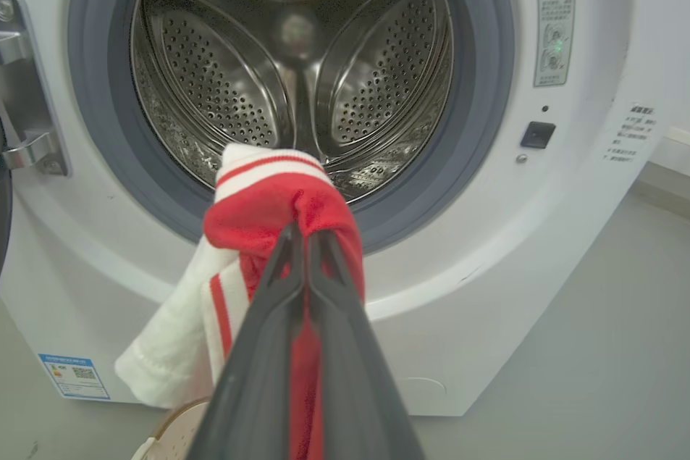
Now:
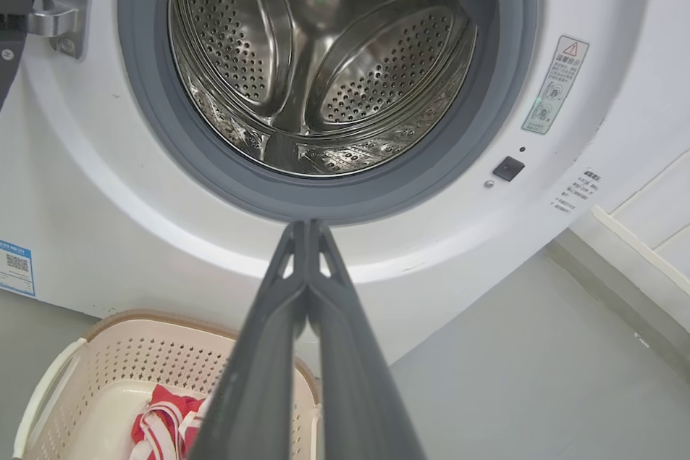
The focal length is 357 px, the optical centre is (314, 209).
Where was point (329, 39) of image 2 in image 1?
[316, 65]
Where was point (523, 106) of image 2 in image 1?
[525, 61]
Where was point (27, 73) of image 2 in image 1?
[26, 203]
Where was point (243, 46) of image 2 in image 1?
[239, 102]
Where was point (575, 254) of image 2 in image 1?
[673, 190]
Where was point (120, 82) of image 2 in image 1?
[110, 183]
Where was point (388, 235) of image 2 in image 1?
[428, 247]
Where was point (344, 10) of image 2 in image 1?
[321, 33]
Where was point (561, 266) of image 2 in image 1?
[662, 208]
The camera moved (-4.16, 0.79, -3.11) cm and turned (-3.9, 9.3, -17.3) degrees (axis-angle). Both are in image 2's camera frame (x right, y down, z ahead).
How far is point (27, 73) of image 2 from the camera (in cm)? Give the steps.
Match in image 1: (26, 203)
Lens distortion: too large to triangulate
Depth ≈ 29.2 cm
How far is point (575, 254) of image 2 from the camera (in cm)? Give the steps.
Match in image 1: (673, 190)
Lens distortion: too large to triangulate
Depth ≈ 154.9 cm
